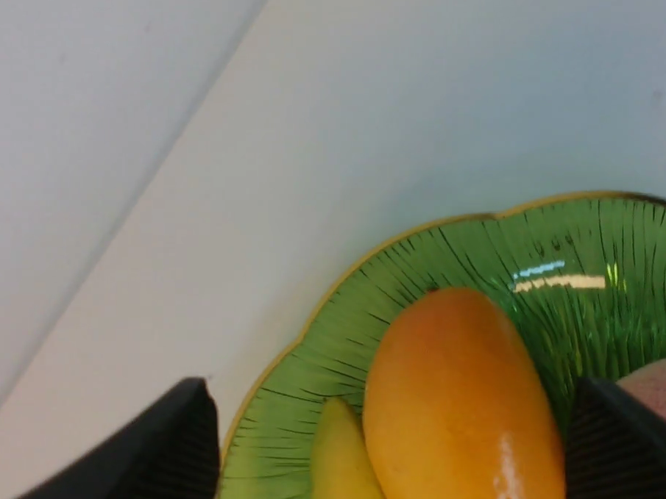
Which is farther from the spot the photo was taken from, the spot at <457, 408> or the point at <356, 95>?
The point at <356, 95>
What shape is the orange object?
Rounded and oblong
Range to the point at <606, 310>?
Roughly 246mm
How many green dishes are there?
There is one green dish.
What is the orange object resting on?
A green dish
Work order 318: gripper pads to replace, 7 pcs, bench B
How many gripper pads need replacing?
The work order lists 7 gripper pads to replace.
